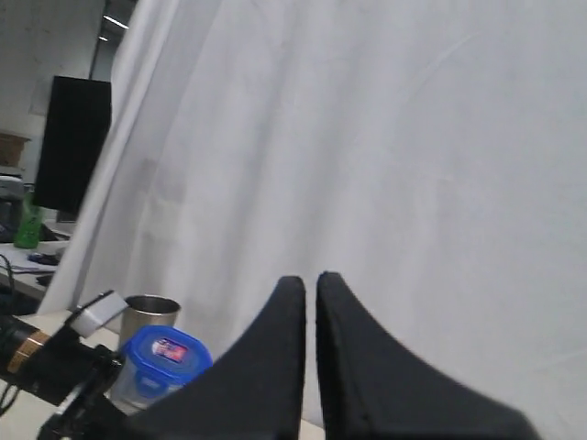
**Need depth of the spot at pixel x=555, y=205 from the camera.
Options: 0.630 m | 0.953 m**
0.630 m

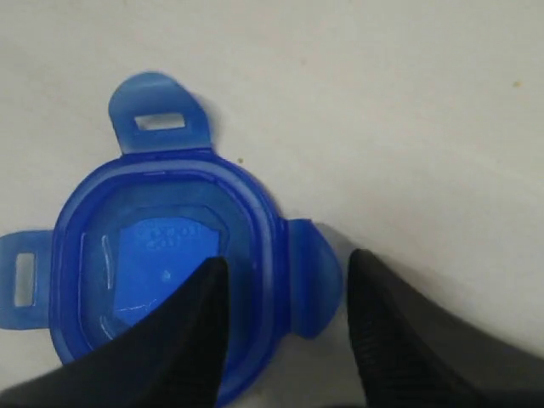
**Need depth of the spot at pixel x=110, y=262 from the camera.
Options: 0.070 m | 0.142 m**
0.142 m

